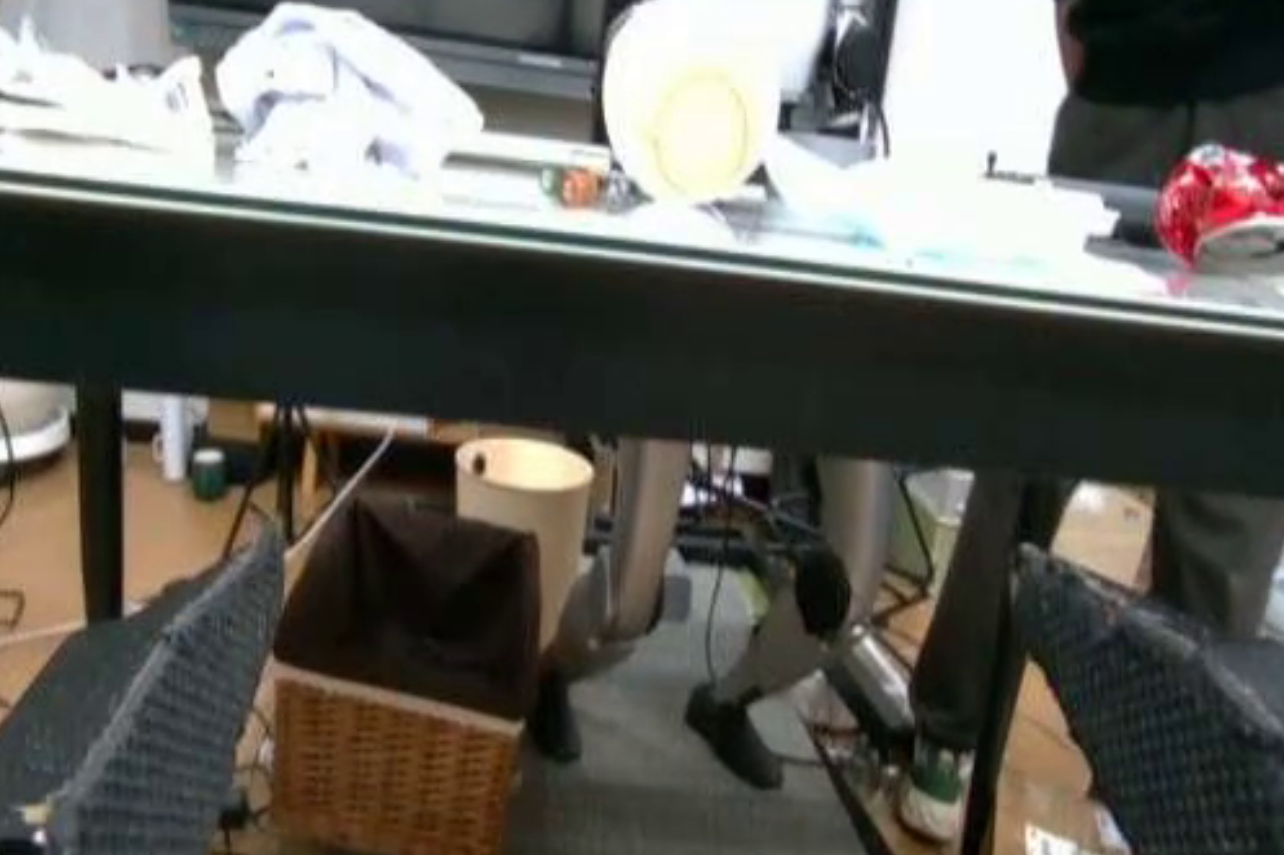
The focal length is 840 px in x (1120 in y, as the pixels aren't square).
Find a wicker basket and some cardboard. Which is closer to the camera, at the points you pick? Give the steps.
Wicker basket: at (393, 776), depth ≈ 101.6 cm
Cardboard: at (1042, 825), depth ≈ 111.9 cm
Depths: 101.6 < 111.9
Closer to the camera: wicker basket
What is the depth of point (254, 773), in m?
1.331
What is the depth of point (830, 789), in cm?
130.8
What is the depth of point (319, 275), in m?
0.236
